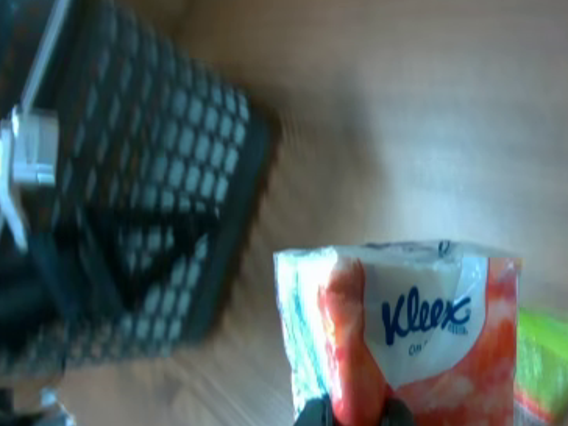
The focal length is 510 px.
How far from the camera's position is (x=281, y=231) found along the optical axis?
1.994 ft

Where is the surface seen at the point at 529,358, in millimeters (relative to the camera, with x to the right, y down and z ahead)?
(186, 110, 356)

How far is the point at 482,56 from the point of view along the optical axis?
1.540 feet

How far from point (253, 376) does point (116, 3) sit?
0.410 metres

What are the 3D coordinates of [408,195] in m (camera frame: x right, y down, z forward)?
(0.124, -0.017, 0.493)

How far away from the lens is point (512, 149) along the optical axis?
0.427 meters

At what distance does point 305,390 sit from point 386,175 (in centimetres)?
43.6

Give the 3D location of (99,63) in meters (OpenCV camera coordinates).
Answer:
(-0.166, -0.136, 0.497)

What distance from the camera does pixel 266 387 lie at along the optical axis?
22.39 inches

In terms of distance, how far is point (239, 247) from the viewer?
65.5 cm

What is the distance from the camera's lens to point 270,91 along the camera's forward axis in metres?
0.683

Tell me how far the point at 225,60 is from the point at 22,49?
25.3 cm

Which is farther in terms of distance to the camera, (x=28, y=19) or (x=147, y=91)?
(x=28, y=19)

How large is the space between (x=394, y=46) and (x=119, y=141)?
0.991ft

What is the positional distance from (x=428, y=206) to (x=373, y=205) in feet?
0.213

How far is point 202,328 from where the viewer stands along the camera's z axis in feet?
2.152

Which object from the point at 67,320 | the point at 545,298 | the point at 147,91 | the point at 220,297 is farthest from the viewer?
the point at 220,297

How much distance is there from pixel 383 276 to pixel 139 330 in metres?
0.547

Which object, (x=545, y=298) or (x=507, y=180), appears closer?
(x=545, y=298)

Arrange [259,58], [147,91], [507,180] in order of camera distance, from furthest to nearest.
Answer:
[259,58], [147,91], [507,180]

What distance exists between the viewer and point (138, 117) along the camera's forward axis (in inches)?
20.93

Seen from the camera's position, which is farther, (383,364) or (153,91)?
(153,91)

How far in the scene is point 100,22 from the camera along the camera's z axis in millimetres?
496
